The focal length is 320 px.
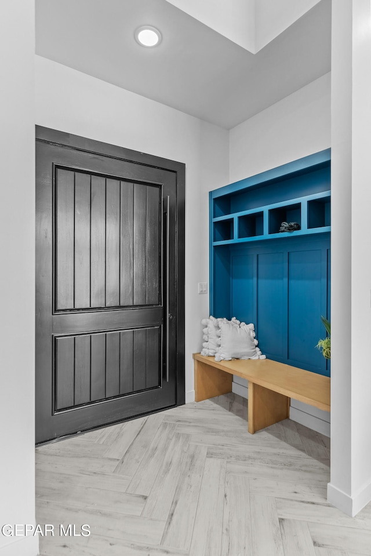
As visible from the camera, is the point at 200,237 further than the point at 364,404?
Yes

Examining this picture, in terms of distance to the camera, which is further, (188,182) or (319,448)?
(188,182)

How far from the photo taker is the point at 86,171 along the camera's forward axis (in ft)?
7.47

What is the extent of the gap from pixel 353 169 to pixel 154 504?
1928 mm

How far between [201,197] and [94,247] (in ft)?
3.73

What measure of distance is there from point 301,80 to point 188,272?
1710mm

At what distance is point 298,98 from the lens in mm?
2467

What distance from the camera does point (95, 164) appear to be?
2.30 m

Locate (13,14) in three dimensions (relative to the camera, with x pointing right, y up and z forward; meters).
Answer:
(-0.66, 1.01, 1.20)

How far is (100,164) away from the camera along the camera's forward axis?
91.3 inches

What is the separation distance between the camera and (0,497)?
1.20 m

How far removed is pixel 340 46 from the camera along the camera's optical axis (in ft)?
5.04

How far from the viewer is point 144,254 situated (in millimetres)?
2543

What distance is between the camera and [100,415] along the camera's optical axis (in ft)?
7.72

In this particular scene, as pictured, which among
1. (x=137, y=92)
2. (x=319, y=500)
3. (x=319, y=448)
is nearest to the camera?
(x=319, y=500)

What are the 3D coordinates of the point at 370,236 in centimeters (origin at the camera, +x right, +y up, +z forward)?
(97, 22, 166)

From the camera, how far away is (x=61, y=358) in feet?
7.19

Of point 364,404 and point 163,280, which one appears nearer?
point 364,404

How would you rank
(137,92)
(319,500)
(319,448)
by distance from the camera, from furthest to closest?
1. (137,92)
2. (319,448)
3. (319,500)

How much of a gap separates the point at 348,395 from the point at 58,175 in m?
2.19

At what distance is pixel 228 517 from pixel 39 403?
4.46 ft

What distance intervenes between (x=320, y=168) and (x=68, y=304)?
2009mm

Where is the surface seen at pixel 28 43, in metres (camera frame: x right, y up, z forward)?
(-0.62, 0.92, 1.25)
